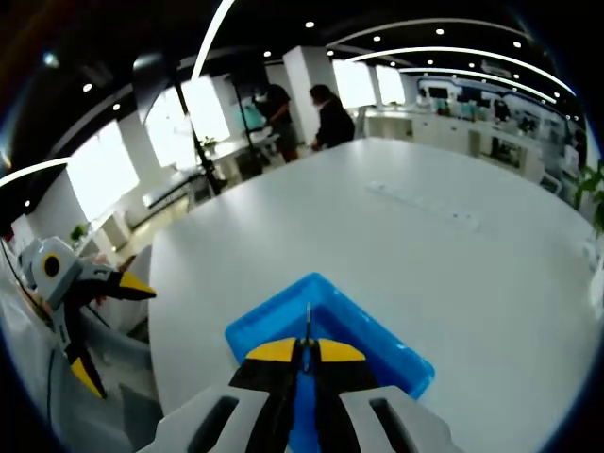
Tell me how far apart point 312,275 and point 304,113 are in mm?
3923

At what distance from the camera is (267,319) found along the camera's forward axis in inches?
8.15

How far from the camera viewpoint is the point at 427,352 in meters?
0.16

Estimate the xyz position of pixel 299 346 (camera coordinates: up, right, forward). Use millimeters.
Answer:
(-55, -2, 95)

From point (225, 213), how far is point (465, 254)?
58.4 centimetres

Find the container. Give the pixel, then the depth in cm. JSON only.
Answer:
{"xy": [387, 357], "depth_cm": 15.7}

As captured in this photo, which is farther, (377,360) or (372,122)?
(372,122)

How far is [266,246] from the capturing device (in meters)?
0.38

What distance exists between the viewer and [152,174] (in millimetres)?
2952

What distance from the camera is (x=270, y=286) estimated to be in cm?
29.3

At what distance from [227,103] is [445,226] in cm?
427.1

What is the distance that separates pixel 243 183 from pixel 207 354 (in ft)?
2.12

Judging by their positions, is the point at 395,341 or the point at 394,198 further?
the point at 394,198

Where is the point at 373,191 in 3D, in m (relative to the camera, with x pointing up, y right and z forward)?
(0.123, 0.170, 0.462)

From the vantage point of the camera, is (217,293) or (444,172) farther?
(444,172)

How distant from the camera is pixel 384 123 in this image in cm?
249.8

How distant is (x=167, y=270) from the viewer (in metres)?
0.39

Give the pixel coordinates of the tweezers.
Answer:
(308,328)

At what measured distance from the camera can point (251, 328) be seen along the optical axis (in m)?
0.20
